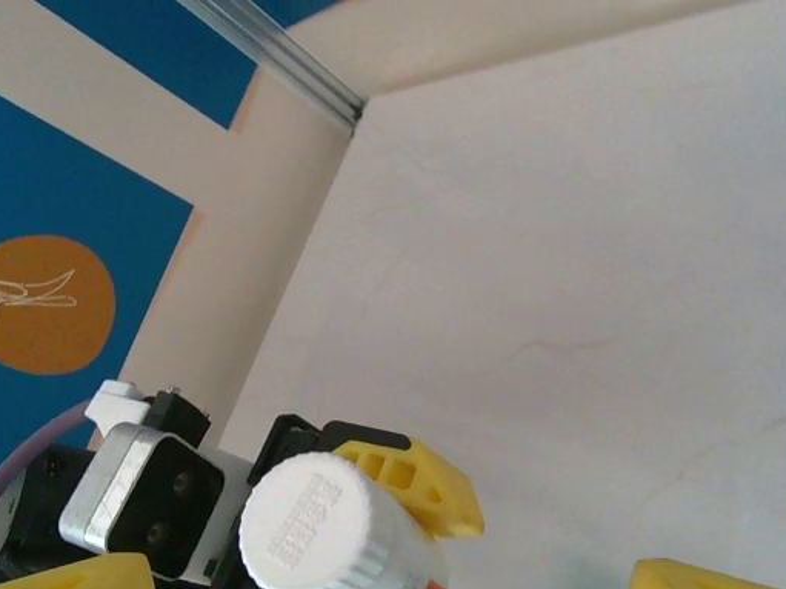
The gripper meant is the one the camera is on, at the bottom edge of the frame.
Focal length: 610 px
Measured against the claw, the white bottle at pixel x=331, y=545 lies left.
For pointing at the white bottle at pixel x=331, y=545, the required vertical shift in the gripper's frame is down.
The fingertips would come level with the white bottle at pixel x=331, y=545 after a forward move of 5.2 cm.
